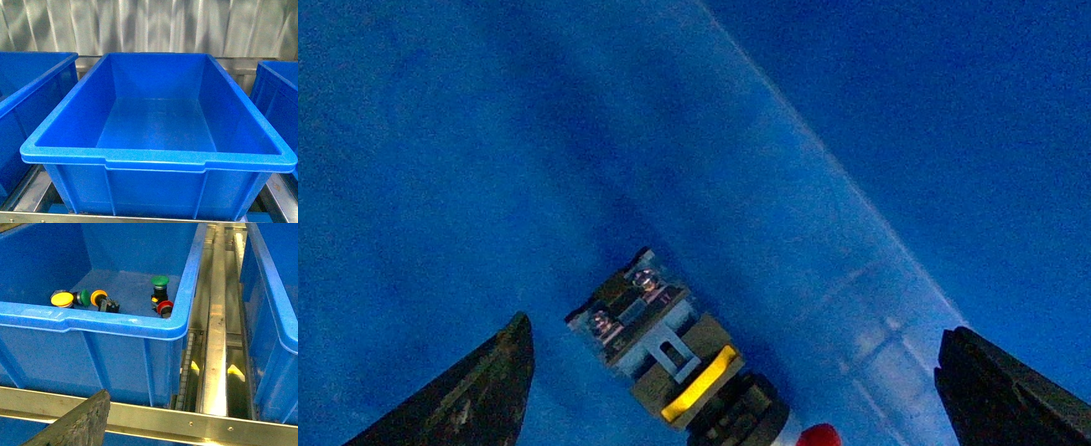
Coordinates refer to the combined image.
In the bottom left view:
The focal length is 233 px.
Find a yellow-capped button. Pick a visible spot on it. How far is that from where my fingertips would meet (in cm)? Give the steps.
Where the fingertips would meet: pixel (203, 398), depth ≈ 10.2 cm
Yellow-capped button: pixel (62, 298), depth ≈ 47.8 cm
Ahead = object depth - fingertip depth = 47.8 - 10.2 = 37.6 cm
Right of the fingertips ≈ -26.0 cm
Down from the fingertips ≈ -12.9 cm
Distance = sqrt(ahead^2 + right^2 + down^2) = sqrt(37.6^2 + (-26.0)^2 + (-12.9)^2) = 47.5 cm
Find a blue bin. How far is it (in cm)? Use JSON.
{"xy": [114, 326], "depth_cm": 22.5}
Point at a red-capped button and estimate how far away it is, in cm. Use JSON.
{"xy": [165, 308], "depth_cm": 51.6}
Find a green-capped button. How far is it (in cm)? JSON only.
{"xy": [159, 282], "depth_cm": 54.6}
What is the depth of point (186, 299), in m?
0.264
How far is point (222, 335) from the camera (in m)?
0.414
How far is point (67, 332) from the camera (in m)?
0.249
